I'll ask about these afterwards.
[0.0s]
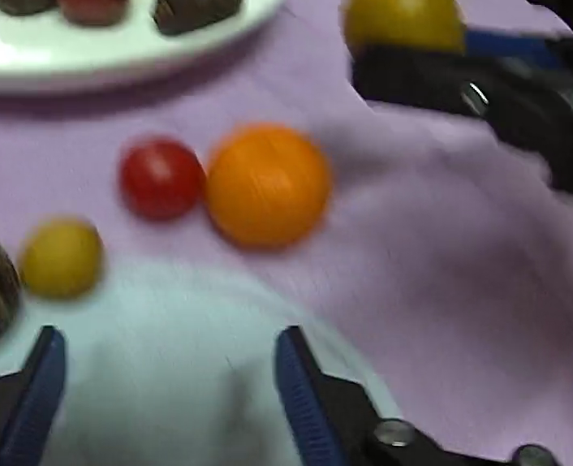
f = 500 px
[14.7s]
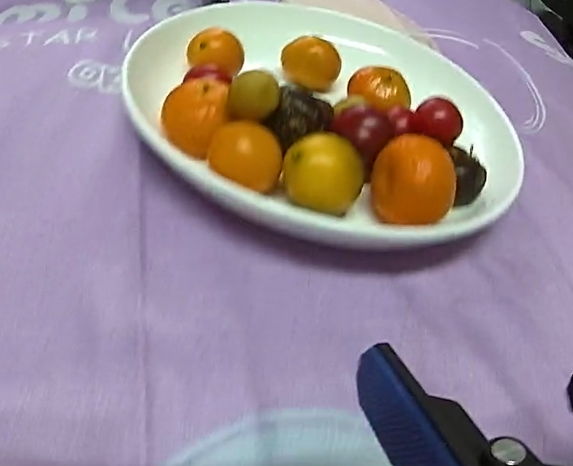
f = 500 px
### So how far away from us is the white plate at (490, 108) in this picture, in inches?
Roughly 12.9 inches.

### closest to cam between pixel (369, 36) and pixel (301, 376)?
That's pixel (301, 376).

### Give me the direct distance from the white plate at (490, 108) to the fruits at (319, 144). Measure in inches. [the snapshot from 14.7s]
It comes to 6.8 inches.

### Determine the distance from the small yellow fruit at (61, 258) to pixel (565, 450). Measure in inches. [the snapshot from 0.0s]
Approximately 8.1 inches.

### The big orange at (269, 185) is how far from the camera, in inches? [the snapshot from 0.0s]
Maybe 6.1 inches.

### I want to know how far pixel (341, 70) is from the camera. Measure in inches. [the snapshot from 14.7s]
Depth: 14.1 inches.

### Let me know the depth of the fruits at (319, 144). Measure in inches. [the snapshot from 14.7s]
9.0 inches.

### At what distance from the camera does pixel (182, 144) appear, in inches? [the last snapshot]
Somewhere near 9.8 inches.

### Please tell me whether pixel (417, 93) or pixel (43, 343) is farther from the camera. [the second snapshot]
My answer is pixel (417, 93).

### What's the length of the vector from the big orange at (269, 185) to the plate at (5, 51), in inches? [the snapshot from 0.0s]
The distance is about 6.0 inches.

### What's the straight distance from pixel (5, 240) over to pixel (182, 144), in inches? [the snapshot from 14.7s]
Roughly 4.0 inches.

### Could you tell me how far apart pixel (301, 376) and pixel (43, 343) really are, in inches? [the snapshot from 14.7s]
Around 4.1 inches, point to point.

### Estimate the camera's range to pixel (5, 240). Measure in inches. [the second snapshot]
Somewhere near 8.0 inches.

